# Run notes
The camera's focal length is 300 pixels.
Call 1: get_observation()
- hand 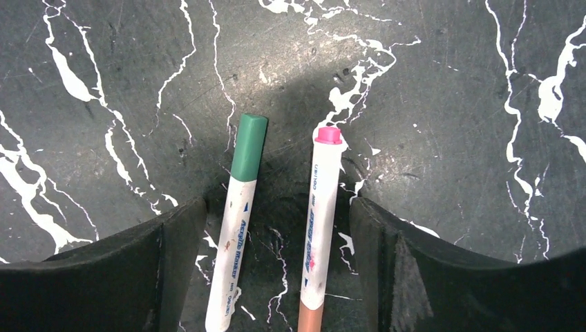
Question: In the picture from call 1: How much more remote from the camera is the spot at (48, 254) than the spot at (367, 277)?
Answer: approximately 42 millimeters

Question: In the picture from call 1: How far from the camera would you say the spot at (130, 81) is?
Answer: approximately 139 millimeters

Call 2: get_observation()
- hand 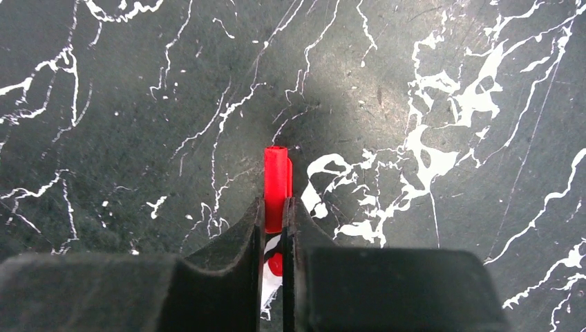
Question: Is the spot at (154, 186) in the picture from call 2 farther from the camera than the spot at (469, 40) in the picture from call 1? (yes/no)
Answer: yes

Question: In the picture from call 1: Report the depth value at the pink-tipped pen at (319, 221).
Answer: approximately 145 millimeters

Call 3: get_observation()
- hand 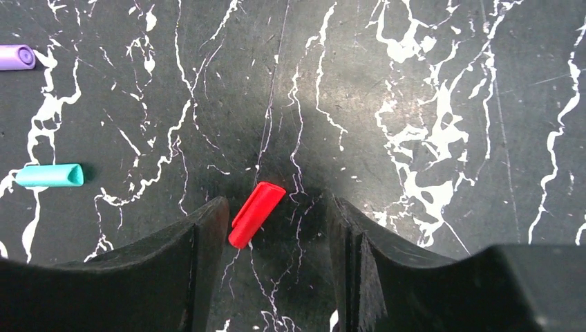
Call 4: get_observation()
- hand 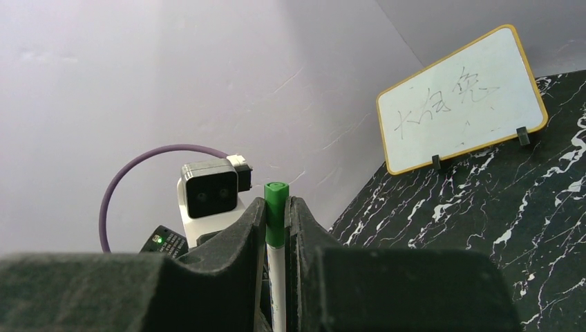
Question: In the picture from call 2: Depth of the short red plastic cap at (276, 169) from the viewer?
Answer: approximately 138 millimeters

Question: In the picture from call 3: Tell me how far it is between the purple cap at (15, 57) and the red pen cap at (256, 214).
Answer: approximately 148 millimeters

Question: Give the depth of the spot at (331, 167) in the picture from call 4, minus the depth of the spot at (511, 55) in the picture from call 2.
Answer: 639 millimeters

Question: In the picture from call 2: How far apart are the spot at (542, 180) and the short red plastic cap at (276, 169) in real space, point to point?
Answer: approximately 131 millimeters

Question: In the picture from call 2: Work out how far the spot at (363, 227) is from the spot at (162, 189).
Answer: approximately 112 millimeters

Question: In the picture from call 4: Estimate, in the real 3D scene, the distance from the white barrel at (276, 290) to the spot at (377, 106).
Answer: approximately 651 millimeters

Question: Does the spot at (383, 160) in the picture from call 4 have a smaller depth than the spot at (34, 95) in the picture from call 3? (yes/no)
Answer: no

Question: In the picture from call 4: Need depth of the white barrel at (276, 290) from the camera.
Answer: approximately 154 millimeters

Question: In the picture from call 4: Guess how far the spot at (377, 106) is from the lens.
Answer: approximately 730 millimeters

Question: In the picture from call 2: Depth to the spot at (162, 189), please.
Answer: approximately 165 millimeters

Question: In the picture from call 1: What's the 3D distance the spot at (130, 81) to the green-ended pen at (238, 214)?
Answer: approximately 80 millimeters

